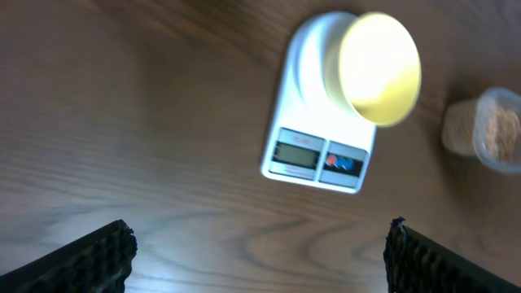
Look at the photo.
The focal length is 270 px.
The z-distance from the camera to the white scale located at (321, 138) is 33.3 centimetres.
The remaining forward travel before the fingers are even with the pale yellow bowl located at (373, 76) is 26.6 centimetres.
Centering the claw on the pale yellow bowl means moving it 13.9 centimetres right and 0.6 centimetres up.
